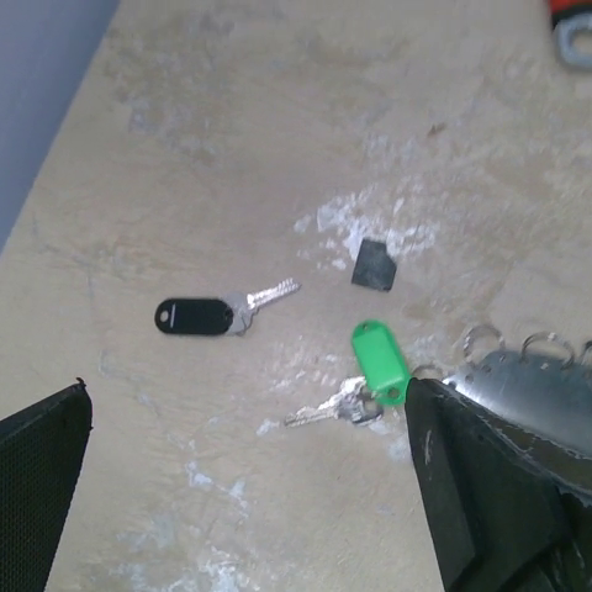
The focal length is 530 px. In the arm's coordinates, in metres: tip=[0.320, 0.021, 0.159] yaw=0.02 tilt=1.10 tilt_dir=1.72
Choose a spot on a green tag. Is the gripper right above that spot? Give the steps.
Green tag: at (379, 357)
Going straight down, the gripper lands at: (333, 407)
Error right in the image ≈ 0.025 m
Error up in the image ≈ 0.024 m
Image right, in the arm's axes = (cos(yaw), sin(yaw)) = (cos(0.02), sin(0.02)) = (1.000, 0.020)
Image up, in the arm's axes = (-sin(yaw), cos(yaw)) = (-0.020, 1.000)
Move = error right × image right + error up × image up = 0.025 × (1.000, 0.020) + 0.024 × (-0.020, 1.000) = (0.025, 0.025) m
Goal = tip + move = (0.320, 0.021) + (0.025, 0.025) = (0.345, 0.046) m
Distance to move = √(0.025² + 0.025²) = 0.035 m
Lined up (within 0.02 m)? 0.035 ≥ 0.02, so no
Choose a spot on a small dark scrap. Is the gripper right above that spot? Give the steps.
Small dark scrap: at (375, 265)
Going straight down, the gripper lands at: (333, 407)
Error right in the image ≈ 0.026 m
Error up in the image ≈ 0.077 m
Image right, in the arm's axes = (cos(yaw), sin(yaw)) = (cos(0.02), sin(0.02)) = (1.000, 0.020)
Image up, in the arm's axes = (-sin(yaw), cos(yaw)) = (-0.020, 1.000)
Move = error right × image right + error up × image up = 0.026 × (1.000, 0.020) + 0.077 × (-0.020, 1.000) = (0.024, 0.078) m
Goal = tip + move = (0.320, 0.021) + (0.024, 0.078) = (0.344, 0.099) m
Distance to move = √(0.024² + 0.078²) = 0.082 m
Lined up (within 0.02 m)? 0.082 ≥ 0.02, so no
